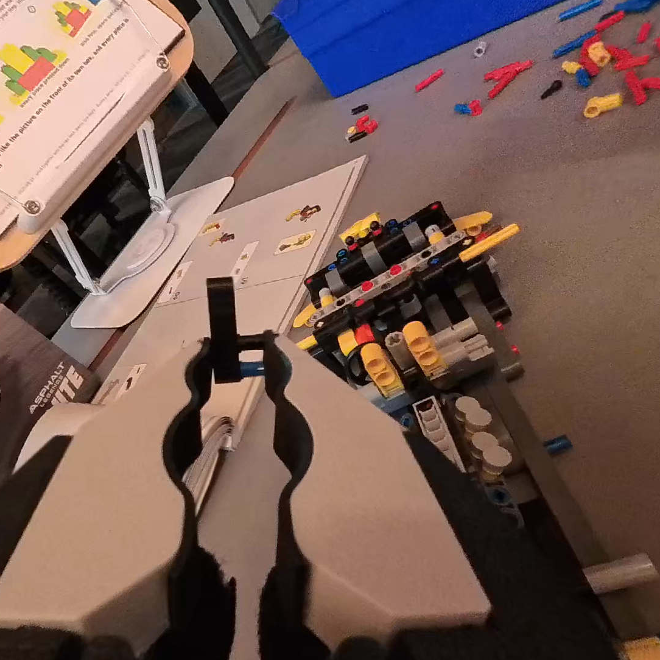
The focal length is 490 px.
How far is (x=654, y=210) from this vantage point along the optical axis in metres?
0.25

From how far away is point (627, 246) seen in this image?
243 millimetres

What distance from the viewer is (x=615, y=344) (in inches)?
8.36

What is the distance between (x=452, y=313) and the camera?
251 millimetres

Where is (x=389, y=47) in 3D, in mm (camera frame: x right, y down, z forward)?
(47, -254, 500)

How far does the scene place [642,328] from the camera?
212 mm

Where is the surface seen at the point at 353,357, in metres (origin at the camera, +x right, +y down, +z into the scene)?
(0.008, 0.013, 0.215)

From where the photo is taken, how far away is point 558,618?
0.07 metres

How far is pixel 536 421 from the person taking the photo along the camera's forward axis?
20.4cm

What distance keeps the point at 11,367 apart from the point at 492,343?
344 mm

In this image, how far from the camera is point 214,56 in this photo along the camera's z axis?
451.5 centimetres

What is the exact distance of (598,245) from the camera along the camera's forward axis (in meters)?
0.25

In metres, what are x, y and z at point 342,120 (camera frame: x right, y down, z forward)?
(0.005, -0.201, 0.517)
